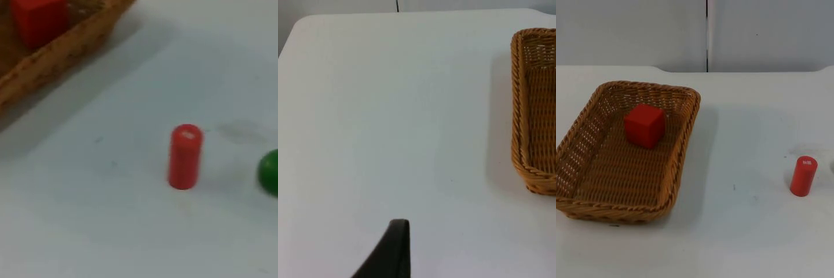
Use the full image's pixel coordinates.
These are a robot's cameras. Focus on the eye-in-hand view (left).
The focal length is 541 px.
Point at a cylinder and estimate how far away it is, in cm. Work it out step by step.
Location: (184, 157)
Edges: (169, 154), (199, 158)
Apparent size = √((199 − 169)² + (158 − 154)²) = 30 px
Actual size ≈ 2.7 cm
Depth = focal length × actual size / apparent size = 541 × 2.7 / 30 = 48.7 cm
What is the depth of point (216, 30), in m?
0.679
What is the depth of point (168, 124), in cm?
56.8
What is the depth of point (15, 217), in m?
0.487
